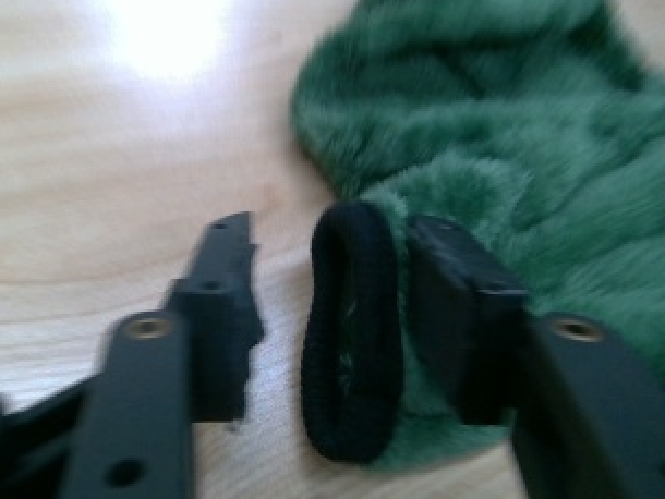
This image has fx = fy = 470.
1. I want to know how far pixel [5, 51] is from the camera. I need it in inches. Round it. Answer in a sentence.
The camera is separated from pixel [5, 51] by 5 inches.
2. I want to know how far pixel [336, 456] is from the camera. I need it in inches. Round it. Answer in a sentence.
Looking through the camera, pixel [336, 456] is about 4 inches away.
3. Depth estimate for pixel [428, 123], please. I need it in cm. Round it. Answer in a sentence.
Along the camera's viewing axis, pixel [428, 123] is 13 centimetres out.
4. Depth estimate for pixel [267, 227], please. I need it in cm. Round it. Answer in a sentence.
The distance from the camera to pixel [267, 227] is 13 centimetres.
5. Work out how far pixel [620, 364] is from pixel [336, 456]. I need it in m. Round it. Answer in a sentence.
Measured in 3D, the distance from pixel [620, 364] to pixel [336, 456] is 0.05 metres.
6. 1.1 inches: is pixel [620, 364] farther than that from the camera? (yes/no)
yes
